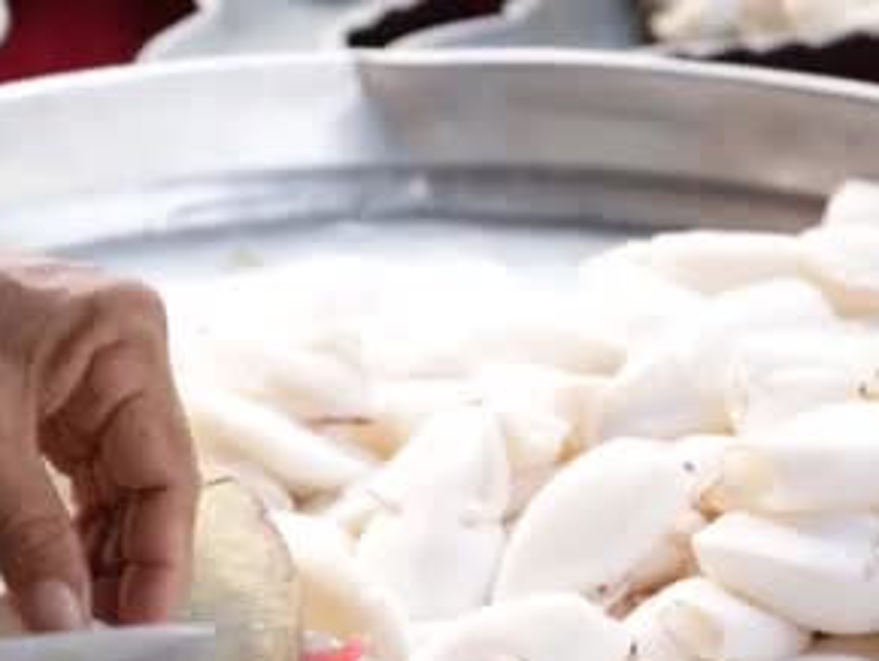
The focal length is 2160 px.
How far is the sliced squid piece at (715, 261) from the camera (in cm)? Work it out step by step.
Opposite edges: (642, 261), (805, 259)
Real size ≈ 7.9 cm
Size in the image = √((805 − 642)² + (261 − 259)²) = 163 px
Distance = focal length × real size ÷ size in the image = 2160 × 7.9 ÷ 163 = 104.7 cm
